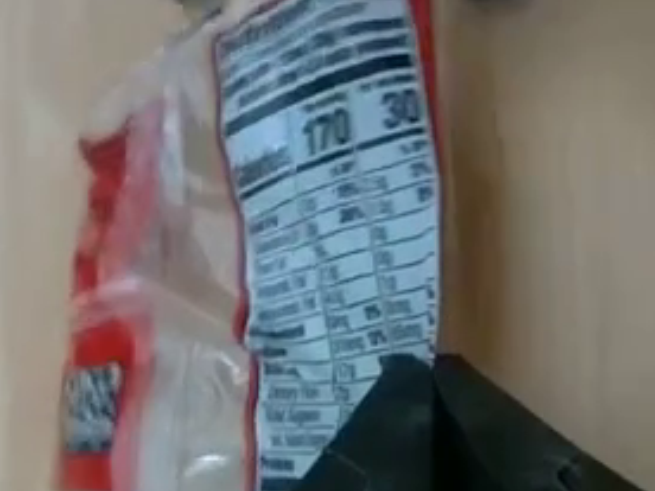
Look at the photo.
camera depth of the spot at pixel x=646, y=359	0.140 m
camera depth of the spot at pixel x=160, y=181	0.160 m
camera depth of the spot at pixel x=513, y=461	0.072 m
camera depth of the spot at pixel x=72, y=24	0.219 m
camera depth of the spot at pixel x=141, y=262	0.158 m
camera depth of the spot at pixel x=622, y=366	0.141 m
